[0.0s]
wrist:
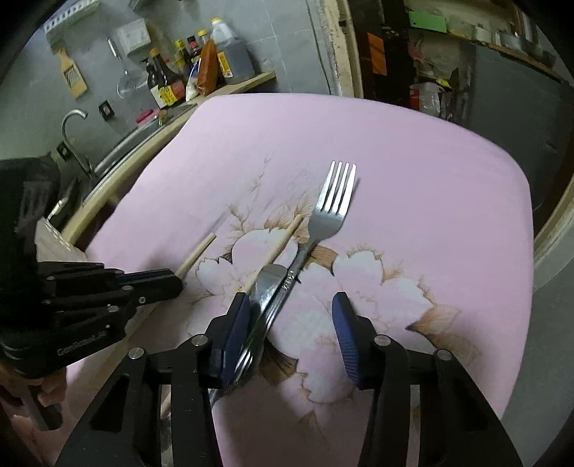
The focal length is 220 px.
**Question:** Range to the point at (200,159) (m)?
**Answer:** 0.256 m, roughly.

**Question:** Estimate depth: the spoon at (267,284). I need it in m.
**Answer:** I'd say 0.134 m.

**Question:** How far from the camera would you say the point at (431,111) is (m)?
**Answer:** The depth is 0.952 m.

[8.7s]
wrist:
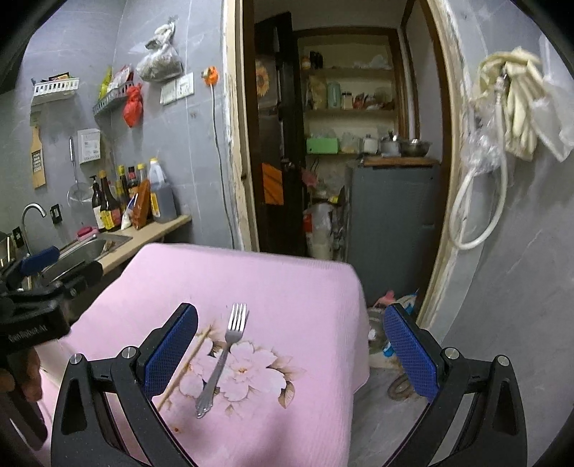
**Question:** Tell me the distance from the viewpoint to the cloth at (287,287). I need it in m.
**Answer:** 0.370 m, roughly.

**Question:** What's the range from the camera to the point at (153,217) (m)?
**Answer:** Roughly 0.762 m from the viewpoint.

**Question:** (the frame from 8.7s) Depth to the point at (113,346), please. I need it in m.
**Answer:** 0.239 m from the camera.

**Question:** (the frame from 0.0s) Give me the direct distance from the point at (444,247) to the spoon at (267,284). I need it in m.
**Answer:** Around 0.117 m.

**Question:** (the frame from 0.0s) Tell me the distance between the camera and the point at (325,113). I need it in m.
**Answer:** I'd say 0.223 m.

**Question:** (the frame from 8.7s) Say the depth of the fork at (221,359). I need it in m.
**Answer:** The camera is 0.248 m from the fork at (221,359).

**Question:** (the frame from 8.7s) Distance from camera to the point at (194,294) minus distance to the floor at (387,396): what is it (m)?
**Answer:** Just about -0.383 m.

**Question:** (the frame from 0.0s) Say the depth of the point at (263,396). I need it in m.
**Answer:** About 0.096 m from the camera.

